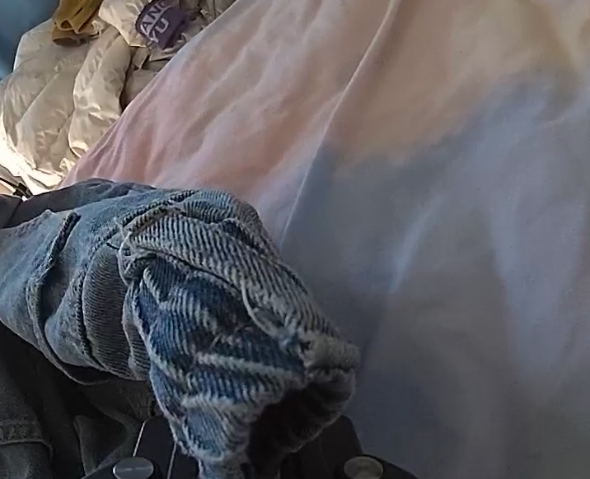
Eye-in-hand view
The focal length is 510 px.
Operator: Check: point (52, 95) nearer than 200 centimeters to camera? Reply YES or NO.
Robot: YES
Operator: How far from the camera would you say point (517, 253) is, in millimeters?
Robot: 188 millimeters
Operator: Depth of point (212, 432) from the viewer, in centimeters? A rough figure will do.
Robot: 7 centimeters
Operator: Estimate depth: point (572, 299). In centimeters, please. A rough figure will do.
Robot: 16 centimeters
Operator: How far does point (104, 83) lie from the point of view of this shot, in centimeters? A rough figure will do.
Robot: 89 centimeters
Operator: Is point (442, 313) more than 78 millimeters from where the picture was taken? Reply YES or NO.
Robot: YES
